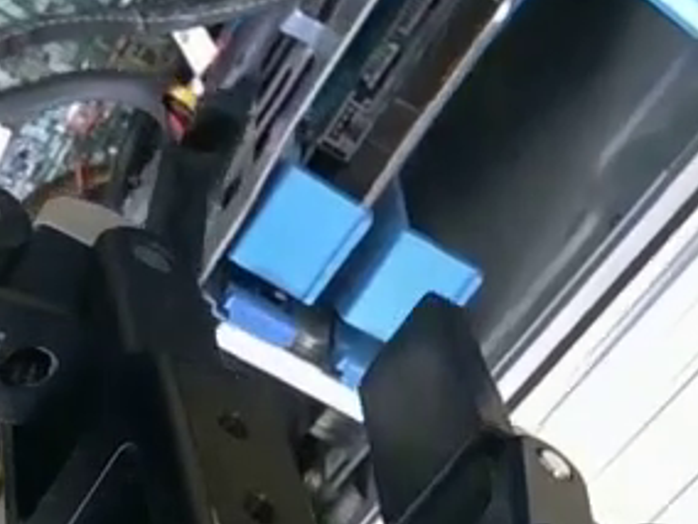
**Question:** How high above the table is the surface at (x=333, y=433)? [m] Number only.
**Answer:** 0.127

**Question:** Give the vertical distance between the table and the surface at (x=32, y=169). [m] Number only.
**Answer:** 0.016

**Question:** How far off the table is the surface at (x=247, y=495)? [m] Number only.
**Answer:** 0.277

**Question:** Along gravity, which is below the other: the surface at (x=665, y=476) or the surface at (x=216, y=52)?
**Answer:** surface at (x=665, y=476)

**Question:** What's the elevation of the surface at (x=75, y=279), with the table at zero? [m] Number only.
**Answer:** 0.240

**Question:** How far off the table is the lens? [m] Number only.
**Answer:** 0.341

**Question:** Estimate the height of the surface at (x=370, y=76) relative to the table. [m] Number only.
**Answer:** 0.139

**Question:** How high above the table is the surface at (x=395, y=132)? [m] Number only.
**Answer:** 0.140

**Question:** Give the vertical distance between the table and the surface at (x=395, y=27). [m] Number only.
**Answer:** 0.137

